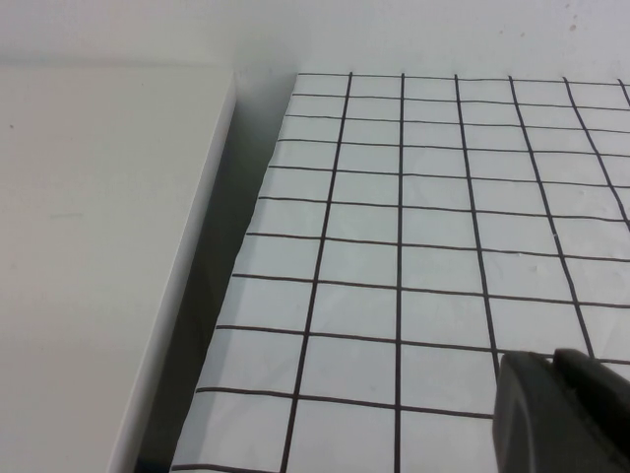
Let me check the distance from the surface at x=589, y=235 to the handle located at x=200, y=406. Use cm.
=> I don't see any handle in this image.
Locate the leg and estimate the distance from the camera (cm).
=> I'd need a view that shows the leg, and this one doesn't.
does the plain white ledge located at x=98, y=245 exceed 20 centimeters in distance from the camera
=> yes
